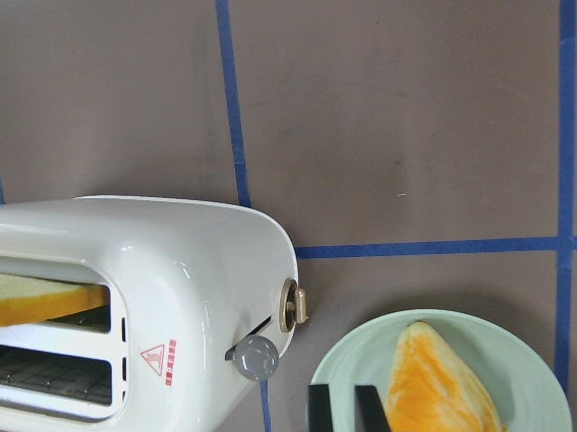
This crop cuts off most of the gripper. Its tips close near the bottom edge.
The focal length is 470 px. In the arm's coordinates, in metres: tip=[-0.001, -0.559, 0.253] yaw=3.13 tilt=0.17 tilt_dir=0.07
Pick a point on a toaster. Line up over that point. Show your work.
Toaster: pixel (132, 375)
Where the gripper would land: (370, 280)
Offset right in the picture ≈ -0.129 m
Offset up in the picture ≈ -0.027 m
Picture right, in the arm's axes = (cos(yaw), sin(yaw)) = (cos(3.13), sin(3.13)) = (-1.000, 0.012)
Picture up, in the arm's axes = (-sin(yaw), cos(yaw)) = (-0.012, -1.000)
Move = offset right * picture right + offset up * picture up = -0.129 * (-1.000, 0.012) + (-0.027) * (-0.012, -1.000) = (0.129, 0.025) m
Target = tip + move = (-0.001, -0.559) + (0.129, 0.025) = (0.128, -0.534) m
Distance to move = sqrt(0.129^2 + 0.025^2) = 0.131 m
Lined up to begin with (within 0.02 m)? 0.131 >= 0.02, so no
